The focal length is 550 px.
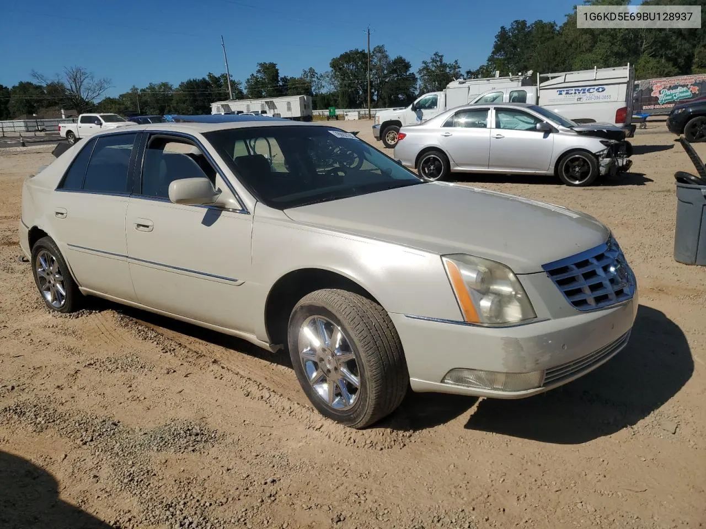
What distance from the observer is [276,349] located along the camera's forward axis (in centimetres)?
342

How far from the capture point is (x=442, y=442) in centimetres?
289

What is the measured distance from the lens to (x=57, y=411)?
331 cm

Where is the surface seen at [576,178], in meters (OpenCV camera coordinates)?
(4.29, -1.66, 10.63)

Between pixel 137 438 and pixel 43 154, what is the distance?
26.0 m

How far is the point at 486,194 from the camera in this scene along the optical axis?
375cm

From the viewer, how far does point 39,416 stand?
3.26 metres

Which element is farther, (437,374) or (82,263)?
(82,263)

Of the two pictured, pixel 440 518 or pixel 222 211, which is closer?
pixel 440 518

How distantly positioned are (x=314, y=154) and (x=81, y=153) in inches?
82.7

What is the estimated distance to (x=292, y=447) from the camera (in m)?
2.88

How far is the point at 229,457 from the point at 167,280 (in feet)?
4.54

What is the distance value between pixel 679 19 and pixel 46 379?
64.0 meters

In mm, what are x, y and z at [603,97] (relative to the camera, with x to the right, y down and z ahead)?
(6938, -4633, 15289)

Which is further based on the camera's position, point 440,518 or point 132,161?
point 132,161

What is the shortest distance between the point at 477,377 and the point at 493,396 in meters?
0.12

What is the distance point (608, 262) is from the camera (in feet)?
9.51

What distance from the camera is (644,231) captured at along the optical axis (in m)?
6.95

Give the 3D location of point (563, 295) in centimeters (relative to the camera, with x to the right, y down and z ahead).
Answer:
(99, 14, 259)

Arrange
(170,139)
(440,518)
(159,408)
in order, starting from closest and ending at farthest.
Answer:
(440,518) < (159,408) < (170,139)

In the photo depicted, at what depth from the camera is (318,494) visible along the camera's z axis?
2.53 m

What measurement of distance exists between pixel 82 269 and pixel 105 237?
52cm

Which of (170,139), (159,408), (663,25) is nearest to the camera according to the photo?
(159,408)
